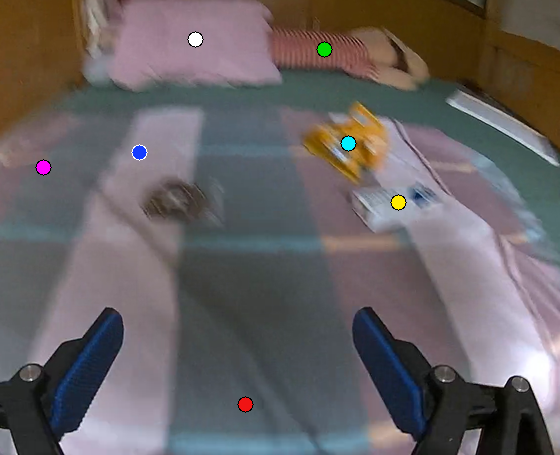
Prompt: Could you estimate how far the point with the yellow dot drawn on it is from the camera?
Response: Approx. 37.4 cm.

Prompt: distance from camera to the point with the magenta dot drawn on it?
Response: Approx. 39.0 cm.

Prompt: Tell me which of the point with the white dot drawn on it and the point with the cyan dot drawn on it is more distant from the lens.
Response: The point with the white dot drawn on it.

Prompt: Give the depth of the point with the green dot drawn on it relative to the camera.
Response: Approx. 94.2 cm.

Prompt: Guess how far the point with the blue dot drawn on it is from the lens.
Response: Approx. 44.1 cm.

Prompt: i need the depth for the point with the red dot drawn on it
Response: Approx. 19.5 cm.

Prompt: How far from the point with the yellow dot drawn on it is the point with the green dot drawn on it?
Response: Approx. 82.3 cm.

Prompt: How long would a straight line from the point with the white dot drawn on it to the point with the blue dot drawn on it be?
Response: Approx. 51.1 cm.

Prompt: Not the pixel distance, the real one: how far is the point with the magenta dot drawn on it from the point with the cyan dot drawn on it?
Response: Approx. 50.2 cm.

